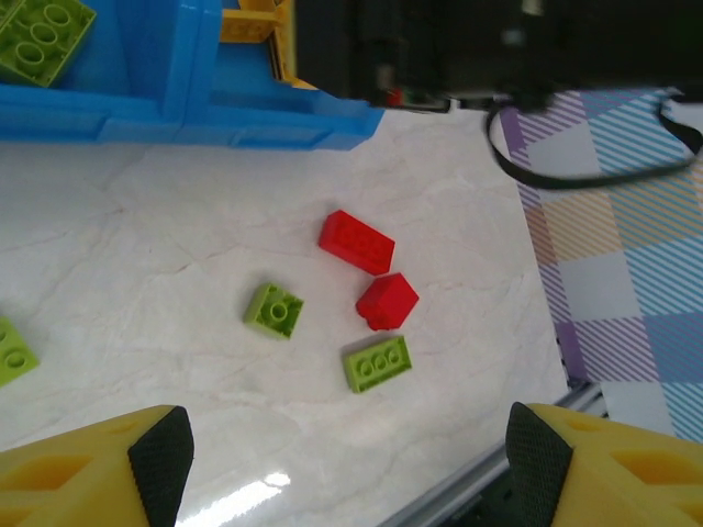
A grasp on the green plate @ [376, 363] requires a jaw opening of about 3.6 centimetres.
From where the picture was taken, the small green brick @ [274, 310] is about 31.8 centimetres away.
